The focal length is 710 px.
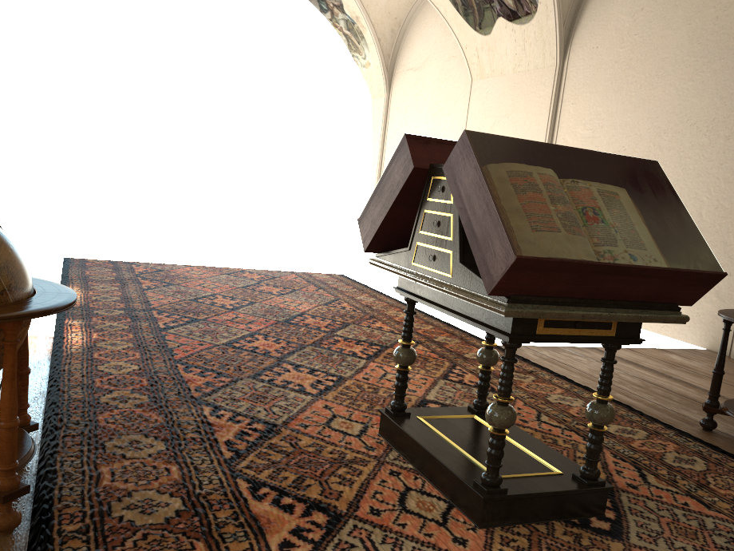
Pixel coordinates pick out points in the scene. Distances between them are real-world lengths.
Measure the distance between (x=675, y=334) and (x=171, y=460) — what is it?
27.0 feet

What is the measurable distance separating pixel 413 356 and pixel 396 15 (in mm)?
16052

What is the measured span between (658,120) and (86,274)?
8562mm

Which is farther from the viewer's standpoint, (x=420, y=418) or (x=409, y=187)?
(x=420, y=418)

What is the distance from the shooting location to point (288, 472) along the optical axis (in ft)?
12.9

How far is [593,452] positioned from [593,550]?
55 cm

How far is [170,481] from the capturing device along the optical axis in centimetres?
366

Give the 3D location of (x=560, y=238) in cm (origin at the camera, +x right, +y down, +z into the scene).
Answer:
(87, -17, 318)

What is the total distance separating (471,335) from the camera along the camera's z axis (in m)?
8.45

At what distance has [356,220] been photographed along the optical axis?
2164 centimetres

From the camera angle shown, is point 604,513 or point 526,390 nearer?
point 604,513

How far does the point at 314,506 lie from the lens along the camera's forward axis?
356cm

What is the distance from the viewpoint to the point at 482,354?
4773 millimetres

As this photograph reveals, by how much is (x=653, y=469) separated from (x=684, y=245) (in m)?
1.84

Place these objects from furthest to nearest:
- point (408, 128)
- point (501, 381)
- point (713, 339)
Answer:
point (408, 128)
point (713, 339)
point (501, 381)

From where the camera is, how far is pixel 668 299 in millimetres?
3537

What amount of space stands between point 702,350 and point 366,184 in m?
13.0

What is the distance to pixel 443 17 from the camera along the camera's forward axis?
1561cm

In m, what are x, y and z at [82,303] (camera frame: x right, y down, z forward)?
(-3.11, 0.31, 7.81)

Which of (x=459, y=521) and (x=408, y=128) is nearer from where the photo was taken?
(x=459, y=521)

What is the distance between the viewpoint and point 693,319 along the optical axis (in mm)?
9736

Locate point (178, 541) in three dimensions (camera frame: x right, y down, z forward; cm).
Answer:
(-83, 117, 308)

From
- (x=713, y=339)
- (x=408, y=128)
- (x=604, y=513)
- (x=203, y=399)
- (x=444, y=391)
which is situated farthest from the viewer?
(x=408, y=128)
